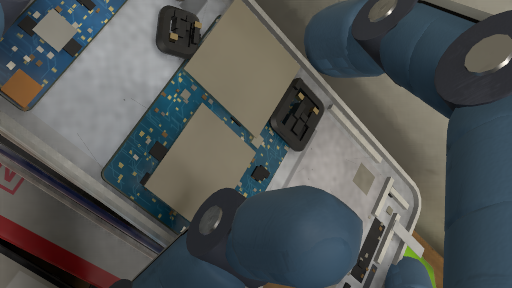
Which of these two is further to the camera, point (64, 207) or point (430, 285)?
point (430, 285)

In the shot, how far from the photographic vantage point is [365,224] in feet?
0.555

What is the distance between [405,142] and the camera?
18.8 cm

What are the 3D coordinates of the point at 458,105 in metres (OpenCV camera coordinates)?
(0.029, -0.005, 0.069)

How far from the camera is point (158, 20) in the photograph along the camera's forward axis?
12.6 centimetres

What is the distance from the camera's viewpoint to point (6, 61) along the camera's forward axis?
104 millimetres

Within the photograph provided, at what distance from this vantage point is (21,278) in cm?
14.0

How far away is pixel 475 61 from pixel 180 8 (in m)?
0.085

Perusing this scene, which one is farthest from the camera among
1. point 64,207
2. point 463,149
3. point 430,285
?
point 430,285

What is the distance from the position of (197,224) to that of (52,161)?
3.6 cm

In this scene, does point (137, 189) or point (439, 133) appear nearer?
point (137, 189)

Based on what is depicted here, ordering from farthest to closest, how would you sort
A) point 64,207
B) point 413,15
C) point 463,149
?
1. point 64,207
2. point 413,15
3. point 463,149

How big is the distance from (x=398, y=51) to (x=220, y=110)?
0.060 m

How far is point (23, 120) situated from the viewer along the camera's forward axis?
0.106m

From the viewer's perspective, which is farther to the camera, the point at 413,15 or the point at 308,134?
the point at 308,134

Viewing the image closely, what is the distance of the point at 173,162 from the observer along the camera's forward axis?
0.408ft

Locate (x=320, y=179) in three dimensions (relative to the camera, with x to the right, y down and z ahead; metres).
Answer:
(0.021, 0.012, 0.158)

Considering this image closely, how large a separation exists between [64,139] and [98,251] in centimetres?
4.9

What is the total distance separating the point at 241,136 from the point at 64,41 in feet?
0.175

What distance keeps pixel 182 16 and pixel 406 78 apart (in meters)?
0.065

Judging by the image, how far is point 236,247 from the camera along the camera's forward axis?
9.0 centimetres

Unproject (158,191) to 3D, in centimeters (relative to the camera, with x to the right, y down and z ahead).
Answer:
(-2.5, 1.2, 12.1)

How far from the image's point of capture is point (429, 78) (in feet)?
0.262
